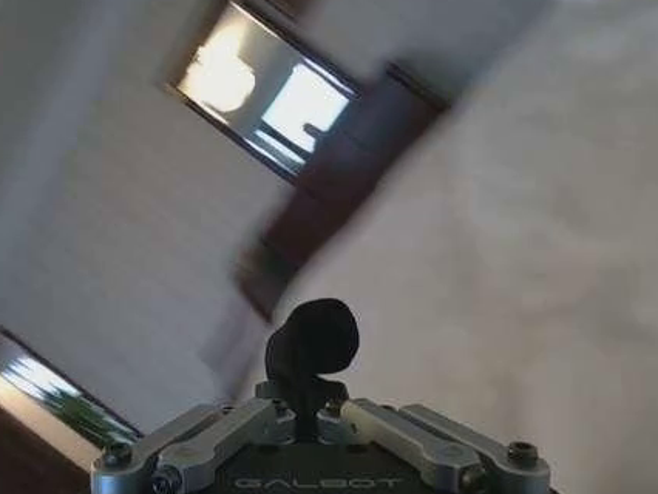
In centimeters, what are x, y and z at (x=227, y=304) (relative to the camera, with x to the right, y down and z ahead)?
(-68.1, 38.9, 401.4)

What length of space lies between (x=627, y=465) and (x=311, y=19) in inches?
133.98

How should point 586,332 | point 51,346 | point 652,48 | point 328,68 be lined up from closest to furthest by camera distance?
point 586,332 < point 652,48 < point 328,68 < point 51,346

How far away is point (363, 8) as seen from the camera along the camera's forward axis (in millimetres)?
3301

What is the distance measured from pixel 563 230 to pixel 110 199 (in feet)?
12.57

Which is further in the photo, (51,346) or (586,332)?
(51,346)

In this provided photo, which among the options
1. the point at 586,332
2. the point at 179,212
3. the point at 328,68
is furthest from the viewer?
the point at 179,212

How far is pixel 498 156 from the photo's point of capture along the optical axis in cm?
72.1

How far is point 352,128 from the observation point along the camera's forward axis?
305.0 centimetres

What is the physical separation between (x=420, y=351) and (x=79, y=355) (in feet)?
14.29

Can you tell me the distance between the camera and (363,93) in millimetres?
2990

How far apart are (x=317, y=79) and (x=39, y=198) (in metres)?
2.09

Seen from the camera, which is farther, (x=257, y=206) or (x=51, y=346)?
(x=51, y=346)

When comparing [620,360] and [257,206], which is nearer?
[620,360]

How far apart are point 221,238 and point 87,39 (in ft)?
4.79

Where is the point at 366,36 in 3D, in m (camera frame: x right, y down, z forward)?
(0.201, -1.151, 3.345)

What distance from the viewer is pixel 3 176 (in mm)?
3708

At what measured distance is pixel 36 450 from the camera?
471.1cm

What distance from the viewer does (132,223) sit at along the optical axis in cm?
394.2

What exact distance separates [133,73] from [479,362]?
142.76 inches

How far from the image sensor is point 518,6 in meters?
3.19

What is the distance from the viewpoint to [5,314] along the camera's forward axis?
4348 mm

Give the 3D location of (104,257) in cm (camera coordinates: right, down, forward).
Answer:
(-155.3, 7.0, 405.4)
